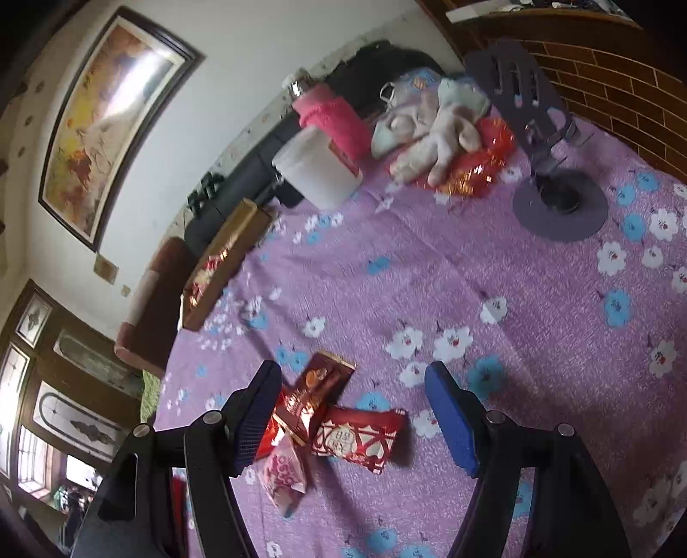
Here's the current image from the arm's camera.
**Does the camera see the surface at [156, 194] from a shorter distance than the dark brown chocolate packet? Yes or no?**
No.

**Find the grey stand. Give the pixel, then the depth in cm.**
[558, 202], 14 cm

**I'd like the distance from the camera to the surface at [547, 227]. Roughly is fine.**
The camera is 15 cm from the surface at [547, 227].

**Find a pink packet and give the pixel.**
[284, 472]

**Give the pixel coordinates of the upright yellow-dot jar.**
This photo doesn't show any upright yellow-dot jar.

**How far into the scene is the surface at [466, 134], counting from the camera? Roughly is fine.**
The depth is 22 cm.

